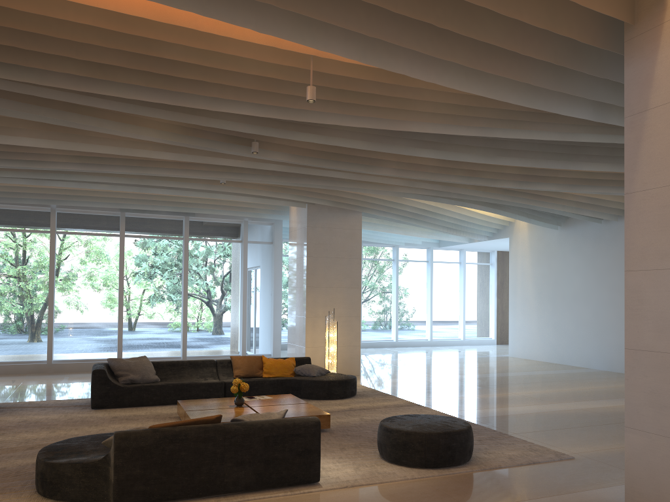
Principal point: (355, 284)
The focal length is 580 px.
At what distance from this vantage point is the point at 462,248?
20.7 m

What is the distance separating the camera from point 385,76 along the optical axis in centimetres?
590

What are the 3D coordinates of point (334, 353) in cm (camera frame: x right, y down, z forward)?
(-39, 132, 1102)

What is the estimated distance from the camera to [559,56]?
501cm

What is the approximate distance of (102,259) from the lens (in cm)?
1289

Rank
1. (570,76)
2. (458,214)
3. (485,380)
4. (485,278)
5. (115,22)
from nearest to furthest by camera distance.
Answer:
(115,22), (570,76), (485,380), (458,214), (485,278)

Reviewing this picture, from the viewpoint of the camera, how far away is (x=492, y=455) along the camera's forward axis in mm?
6044

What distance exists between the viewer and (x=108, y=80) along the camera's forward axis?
17.7 ft

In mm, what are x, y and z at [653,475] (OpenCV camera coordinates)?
(2269, 1452, 4406)

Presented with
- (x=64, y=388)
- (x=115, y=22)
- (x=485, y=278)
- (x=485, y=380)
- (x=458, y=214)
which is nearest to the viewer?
(x=115, y=22)

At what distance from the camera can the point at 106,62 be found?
5.08 metres

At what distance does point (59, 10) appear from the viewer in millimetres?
4616

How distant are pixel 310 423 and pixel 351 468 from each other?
0.84m

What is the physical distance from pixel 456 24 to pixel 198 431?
3.75 m

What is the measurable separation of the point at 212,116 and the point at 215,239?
7.73m

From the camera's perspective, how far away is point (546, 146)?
790 cm

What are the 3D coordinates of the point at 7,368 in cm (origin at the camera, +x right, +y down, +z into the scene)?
(-715, 174, 1193)

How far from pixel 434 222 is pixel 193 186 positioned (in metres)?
6.80

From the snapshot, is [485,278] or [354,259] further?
[485,278]

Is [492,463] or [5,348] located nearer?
[492,463]

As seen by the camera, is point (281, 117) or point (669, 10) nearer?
point (669, 10)

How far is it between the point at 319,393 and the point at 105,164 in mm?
4769

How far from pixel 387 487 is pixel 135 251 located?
32.9ft
